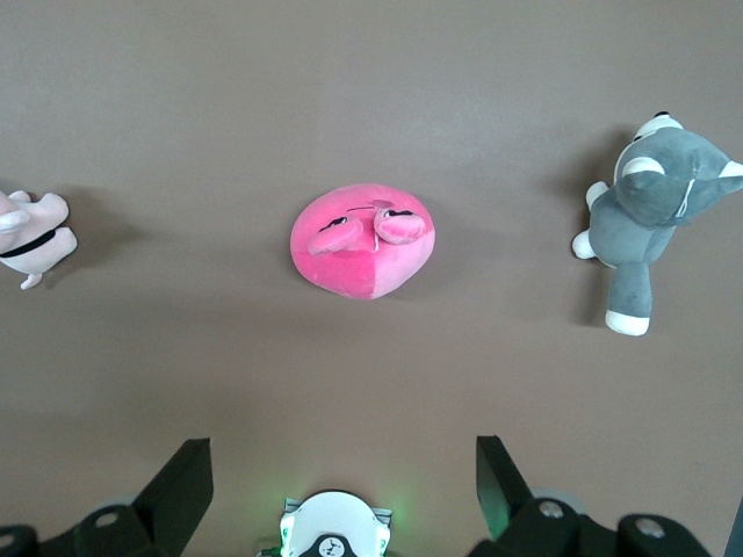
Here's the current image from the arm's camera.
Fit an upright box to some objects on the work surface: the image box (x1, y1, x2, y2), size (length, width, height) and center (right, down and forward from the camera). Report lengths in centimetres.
1. pink plush toy: [290, 183, 434, 299], [17.3, 14.7, 17.2], [-1.3, -5.2, 58.6] cm

